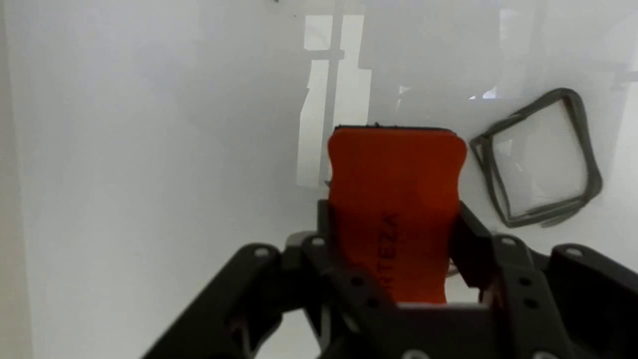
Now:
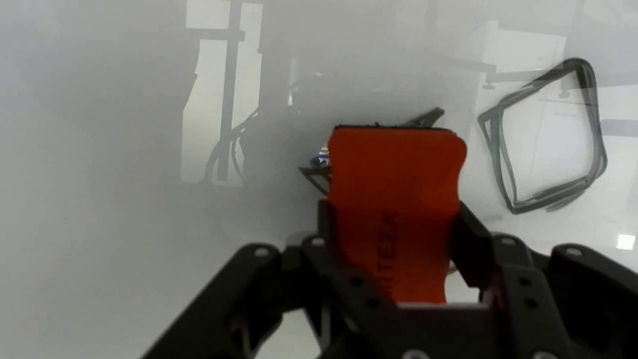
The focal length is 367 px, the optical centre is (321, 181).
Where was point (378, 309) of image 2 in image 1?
on the gripper
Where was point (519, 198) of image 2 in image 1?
[513, 213]
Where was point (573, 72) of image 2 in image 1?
[560, 100]
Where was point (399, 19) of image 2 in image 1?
[398, 67]
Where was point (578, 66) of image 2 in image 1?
[565, 95]
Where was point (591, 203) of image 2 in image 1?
[588, 221]
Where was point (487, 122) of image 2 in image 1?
[479, 146]
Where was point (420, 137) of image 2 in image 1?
moved
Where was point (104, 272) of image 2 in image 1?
[196, 253]
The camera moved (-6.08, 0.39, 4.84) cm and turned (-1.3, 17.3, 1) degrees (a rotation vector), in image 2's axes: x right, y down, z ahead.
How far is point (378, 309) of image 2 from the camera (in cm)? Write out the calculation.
In image 1: it moves with the camera, so can't triangulate
Depth ≈ 8.6 cm
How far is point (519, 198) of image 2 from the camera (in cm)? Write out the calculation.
In image 1: (513, 213)
Lens distortion: small
With the camera's turn undone = (513, 213) rotated by (1.3, -17.3, -1) degrees = (388, 200)
Parallax in x = 388 - 519 = -131 px
Pixels from centre = 388 - 321 = 67 px
Depth = (focal length × move right - pixels from centre × move ahead) / parallax = (367 × (-6.08) - 67 × 4.84) / (-131) = (-2231.36 - 324.28) / (-131) = -2555.64 / (-131) = 19.5 cm
